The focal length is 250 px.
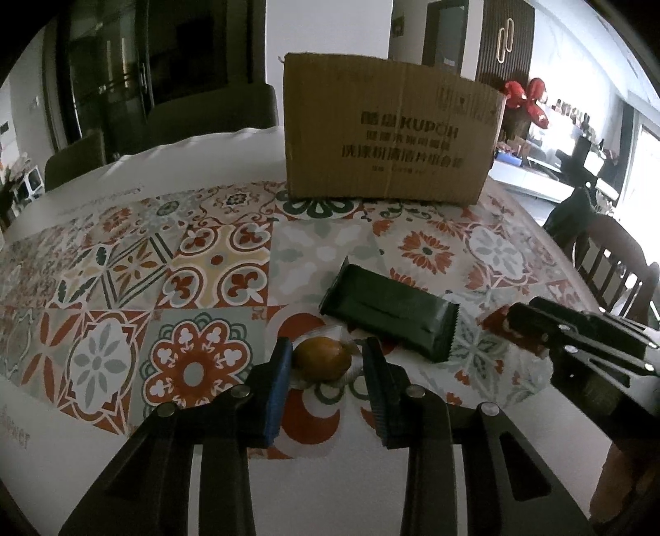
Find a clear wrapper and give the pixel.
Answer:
(323, 357)

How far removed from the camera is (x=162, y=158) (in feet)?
1.271

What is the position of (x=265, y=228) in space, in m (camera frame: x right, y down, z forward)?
(-0.056, -0.047, 0.225)

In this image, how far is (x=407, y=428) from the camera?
6.1cm

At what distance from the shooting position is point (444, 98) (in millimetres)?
174

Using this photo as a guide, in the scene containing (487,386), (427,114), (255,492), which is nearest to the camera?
(255,492)

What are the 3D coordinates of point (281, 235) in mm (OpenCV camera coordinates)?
(-40, -40, 219)

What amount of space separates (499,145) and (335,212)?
235.8 cm

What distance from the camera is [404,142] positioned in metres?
0.210

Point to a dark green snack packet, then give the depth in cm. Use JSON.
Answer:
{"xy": [390, 311], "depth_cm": 15.6}

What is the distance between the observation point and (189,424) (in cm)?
6.0

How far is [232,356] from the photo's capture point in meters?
0.141

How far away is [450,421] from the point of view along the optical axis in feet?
0.205

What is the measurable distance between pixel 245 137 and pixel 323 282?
16.31 inches

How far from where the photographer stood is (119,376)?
0.393ft

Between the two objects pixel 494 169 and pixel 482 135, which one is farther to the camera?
pixel 494 169

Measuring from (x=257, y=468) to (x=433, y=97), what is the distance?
1.000 ft

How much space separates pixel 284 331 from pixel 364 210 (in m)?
0.156

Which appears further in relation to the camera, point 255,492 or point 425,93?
point 425,93

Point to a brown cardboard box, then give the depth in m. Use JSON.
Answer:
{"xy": [387, 132], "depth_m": 0.202}
